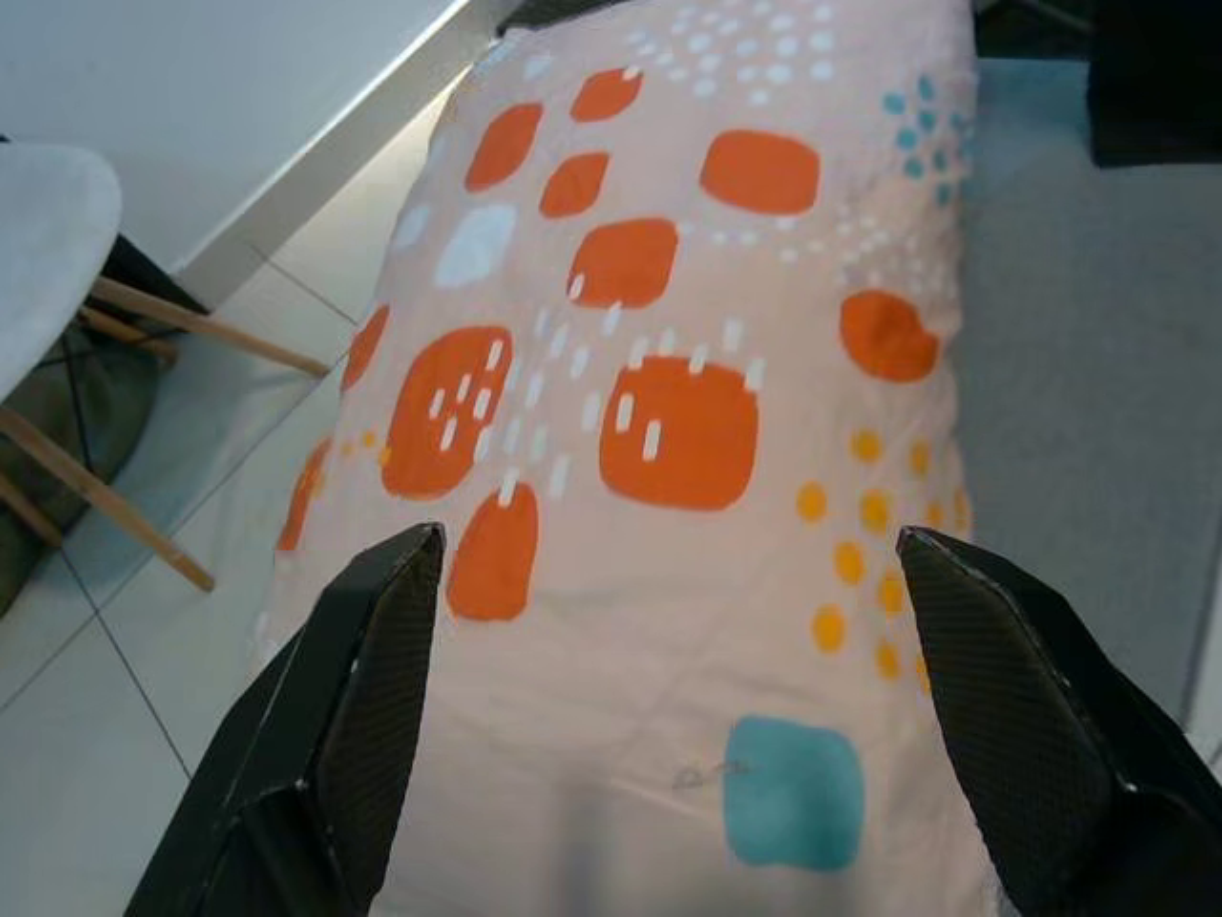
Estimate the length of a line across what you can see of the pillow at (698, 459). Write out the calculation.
True size ≈ 31.9 cm
Edge pixels: (306, 468), (957, 454)
Size in pixels = √((957 - 306)² + (468 - 454)²) = 651 px
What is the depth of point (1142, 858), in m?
0.066
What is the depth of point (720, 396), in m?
0.310
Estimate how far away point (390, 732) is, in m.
0.083
